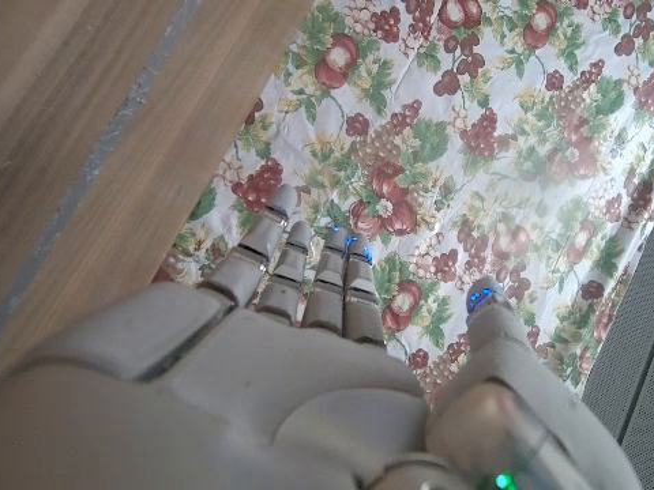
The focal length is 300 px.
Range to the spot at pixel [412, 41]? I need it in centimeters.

55.1 cm.

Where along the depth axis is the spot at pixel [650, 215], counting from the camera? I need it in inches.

23.3 in.

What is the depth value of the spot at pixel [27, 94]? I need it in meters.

0.186 m.

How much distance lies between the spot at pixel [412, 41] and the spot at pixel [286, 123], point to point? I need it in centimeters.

27.0 cm.

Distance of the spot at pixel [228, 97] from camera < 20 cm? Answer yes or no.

No.

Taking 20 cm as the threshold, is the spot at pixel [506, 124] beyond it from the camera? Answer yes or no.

Yes.

